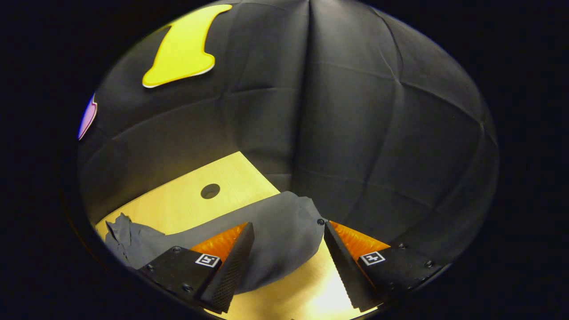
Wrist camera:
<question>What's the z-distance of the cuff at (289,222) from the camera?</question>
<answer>Maybe 22.0 centimeters.</answer>
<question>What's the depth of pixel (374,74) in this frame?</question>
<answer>26.2 centimeters.</answer>
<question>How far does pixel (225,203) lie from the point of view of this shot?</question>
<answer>Maybe 30.6 centimeters.</answer>
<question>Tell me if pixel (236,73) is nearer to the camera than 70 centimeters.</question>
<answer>yes</answer>
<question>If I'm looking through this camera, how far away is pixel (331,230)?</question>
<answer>11.8 centimeters, roughly.</answer>
